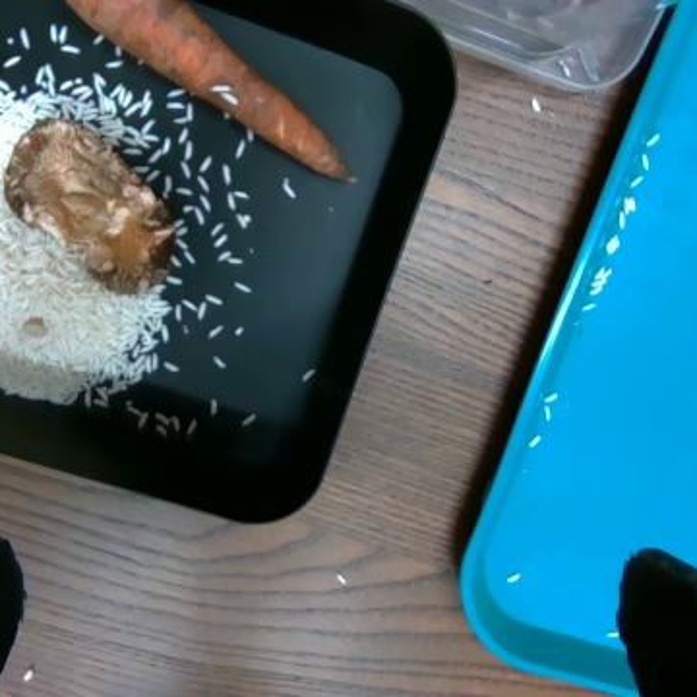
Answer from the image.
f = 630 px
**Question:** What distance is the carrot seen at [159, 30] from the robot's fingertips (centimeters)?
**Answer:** 19.5 cm

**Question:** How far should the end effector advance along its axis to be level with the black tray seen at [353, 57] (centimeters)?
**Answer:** 19.4 cm

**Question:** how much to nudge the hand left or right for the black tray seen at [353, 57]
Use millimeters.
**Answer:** 12 mm to the right

